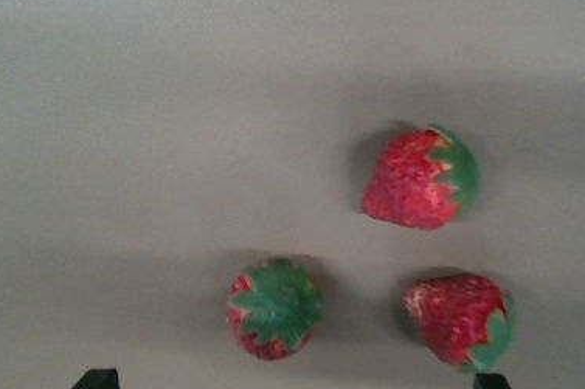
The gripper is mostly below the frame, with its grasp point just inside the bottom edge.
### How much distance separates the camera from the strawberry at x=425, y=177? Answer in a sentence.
That's 17.6 centimetres.

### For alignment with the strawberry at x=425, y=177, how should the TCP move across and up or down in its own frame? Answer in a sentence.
You'd move 3.5 centimetres to the right and 5.5 centimetres up.

